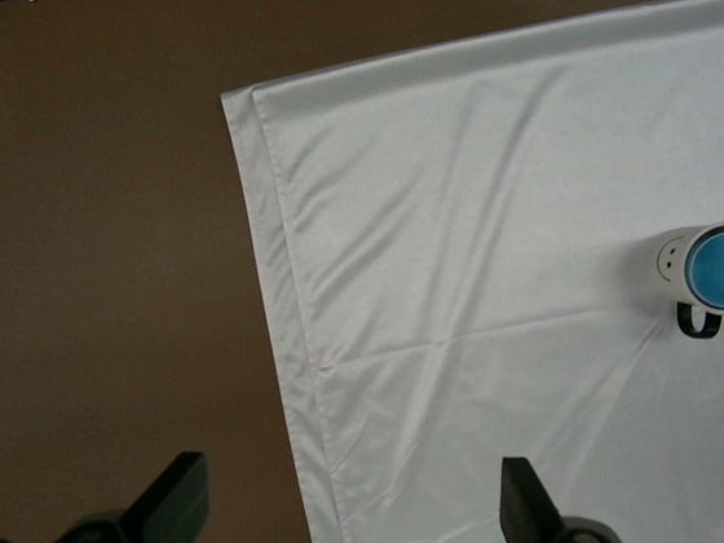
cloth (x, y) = x=486, y=233
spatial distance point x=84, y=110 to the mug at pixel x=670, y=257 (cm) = 70.7
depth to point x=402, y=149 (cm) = 59.8
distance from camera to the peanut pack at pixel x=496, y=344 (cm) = no peanut pack in view
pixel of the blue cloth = not visible
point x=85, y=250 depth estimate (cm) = 65.1
